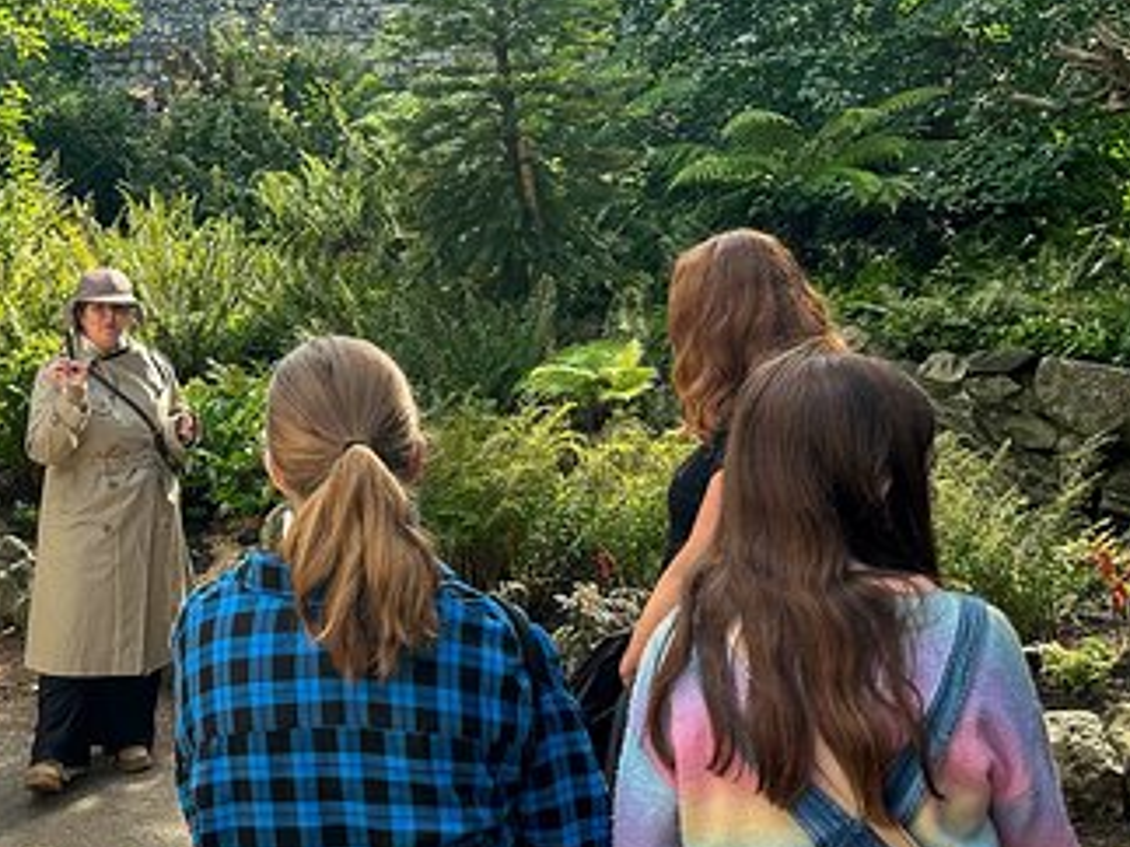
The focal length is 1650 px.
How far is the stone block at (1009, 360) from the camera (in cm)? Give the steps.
Edge pixels: (966, 362), (1038, 362)
True size ≈ 36.3 cm
Size in pixels = 1038 - 966 = 72 px
Depth = focal length * true size / size in pixels = 1650 * 36.3 / 72 = 831.9 cm
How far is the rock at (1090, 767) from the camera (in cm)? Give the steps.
Edge pixels: (1075, 710), (1105, 823)
True size ≈ 33.7 cm
Size in pixels = sqrt((1105 - 1075)^2 + (823 - 710)^2) = 117 px
Depth = focal length * true size / size in pixels = 1650 * 33.7 / 117 = 475.3 cm
